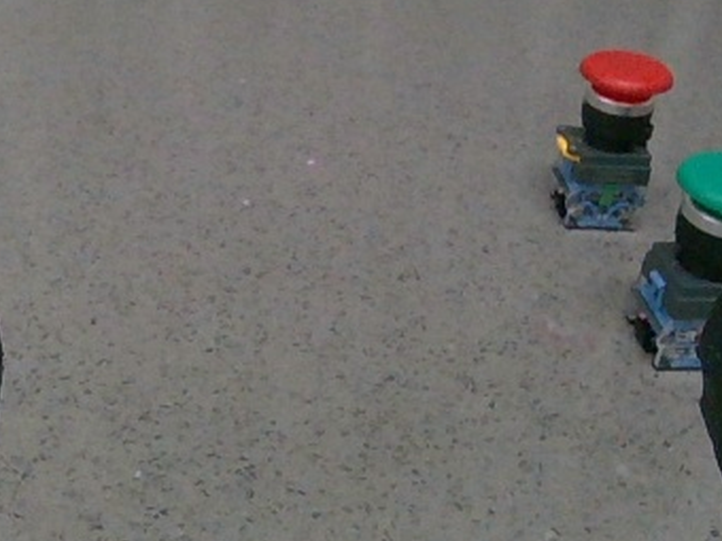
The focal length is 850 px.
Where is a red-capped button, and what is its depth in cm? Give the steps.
Position in the image: (629, 77)
Endpoints: (585, 76), (672, 76)
Size in the image = 672 - 585 = 87 px
True size ~ 3.6 cm
Depth = focal length * true size / size in the image = 850 * 3.6 / 87 = 35.2 cm
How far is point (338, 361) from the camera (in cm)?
31.3
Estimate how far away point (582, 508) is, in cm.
25.8
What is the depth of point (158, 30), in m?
0.606
